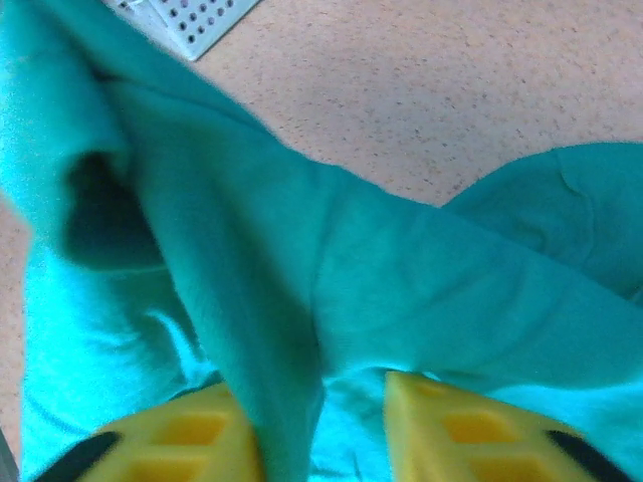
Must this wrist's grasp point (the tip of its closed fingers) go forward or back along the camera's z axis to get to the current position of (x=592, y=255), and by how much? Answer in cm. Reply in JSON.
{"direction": "forward", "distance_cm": 11.1}

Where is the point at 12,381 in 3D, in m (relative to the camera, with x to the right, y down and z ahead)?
(-0.258, 0.113, 0.324)

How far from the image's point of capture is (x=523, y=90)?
0.955 ft

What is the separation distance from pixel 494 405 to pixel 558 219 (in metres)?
0.186

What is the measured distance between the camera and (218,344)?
0.220 feet

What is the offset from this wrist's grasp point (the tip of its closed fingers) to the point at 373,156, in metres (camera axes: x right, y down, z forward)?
(0.038, -0.104, 0.216)

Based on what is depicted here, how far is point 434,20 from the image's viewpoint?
1.160 feet

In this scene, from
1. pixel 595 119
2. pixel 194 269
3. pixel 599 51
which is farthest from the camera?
pixel 599 51

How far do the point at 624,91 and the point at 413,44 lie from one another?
16.7 centimetres

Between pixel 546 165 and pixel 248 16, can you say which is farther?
pixel 248 16

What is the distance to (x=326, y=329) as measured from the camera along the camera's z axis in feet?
0.321

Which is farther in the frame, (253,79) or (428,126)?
(253,79)

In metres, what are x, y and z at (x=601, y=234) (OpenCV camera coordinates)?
(0.148, -0.006, 0.208)

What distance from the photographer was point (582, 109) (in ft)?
0.885

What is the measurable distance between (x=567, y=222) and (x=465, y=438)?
19.1 centimetres

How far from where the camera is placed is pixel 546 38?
1.004 ft

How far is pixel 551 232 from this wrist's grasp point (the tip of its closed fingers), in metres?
0.185

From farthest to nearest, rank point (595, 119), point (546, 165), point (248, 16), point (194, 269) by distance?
point (248, 16) → point (595, 119) → point (546, 165) → point (194, 269)

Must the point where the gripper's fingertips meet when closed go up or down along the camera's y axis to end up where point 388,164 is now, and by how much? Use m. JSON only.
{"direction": "up", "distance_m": 0.096}

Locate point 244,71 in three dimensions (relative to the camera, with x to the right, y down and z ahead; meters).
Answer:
(-0.082, -0.181, 0.408)

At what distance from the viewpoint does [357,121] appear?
1.082ft

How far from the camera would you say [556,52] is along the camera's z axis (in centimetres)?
29.7

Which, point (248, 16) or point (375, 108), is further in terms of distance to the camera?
point (248, 16)

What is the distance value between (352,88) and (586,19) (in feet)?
0.615

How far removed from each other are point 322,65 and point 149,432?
371 millimetres

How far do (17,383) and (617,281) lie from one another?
43.1 centimetres

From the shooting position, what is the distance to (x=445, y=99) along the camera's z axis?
1.020 ft
